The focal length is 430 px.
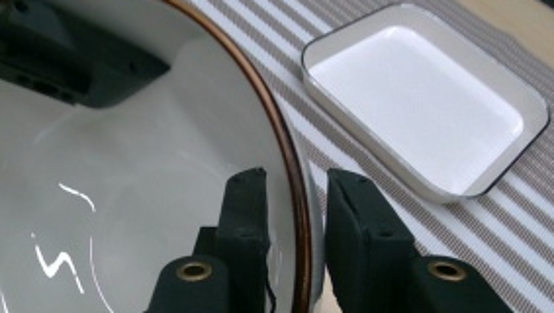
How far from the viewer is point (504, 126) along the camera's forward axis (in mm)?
324

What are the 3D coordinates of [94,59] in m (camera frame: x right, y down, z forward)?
(-0.040, -0.021, 0.093)

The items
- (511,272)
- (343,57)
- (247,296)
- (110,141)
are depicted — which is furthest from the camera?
(343,57)

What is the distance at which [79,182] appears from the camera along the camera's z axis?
0.506 ft

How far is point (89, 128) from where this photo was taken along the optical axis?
0.15 m

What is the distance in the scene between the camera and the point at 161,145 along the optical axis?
14.4 cm

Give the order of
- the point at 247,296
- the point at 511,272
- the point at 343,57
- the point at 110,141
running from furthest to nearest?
the point at 343,57, the point at 511,272, the point at 110,141, the point at 247,296

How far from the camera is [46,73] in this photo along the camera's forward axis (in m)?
0.09

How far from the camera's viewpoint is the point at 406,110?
12.17 inches

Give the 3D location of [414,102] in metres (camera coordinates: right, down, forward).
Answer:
(0.100, -0.039, 0.317)

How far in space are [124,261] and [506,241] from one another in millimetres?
224

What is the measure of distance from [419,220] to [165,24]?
205 millimetres

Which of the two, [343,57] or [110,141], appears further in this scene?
[343,57]

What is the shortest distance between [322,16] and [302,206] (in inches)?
12.06

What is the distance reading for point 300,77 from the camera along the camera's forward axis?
30.6cm

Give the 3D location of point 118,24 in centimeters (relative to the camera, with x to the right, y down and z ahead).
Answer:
(-3.6, -3.0, 9.6)

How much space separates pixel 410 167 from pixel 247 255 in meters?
0.21

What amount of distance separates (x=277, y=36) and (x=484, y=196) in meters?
0.18

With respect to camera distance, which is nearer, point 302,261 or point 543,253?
point 302,261

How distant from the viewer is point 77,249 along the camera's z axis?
160 millimetres

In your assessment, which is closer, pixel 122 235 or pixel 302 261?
pixel 302 261

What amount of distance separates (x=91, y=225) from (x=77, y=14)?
3.65 inches

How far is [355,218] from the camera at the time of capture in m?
0.07
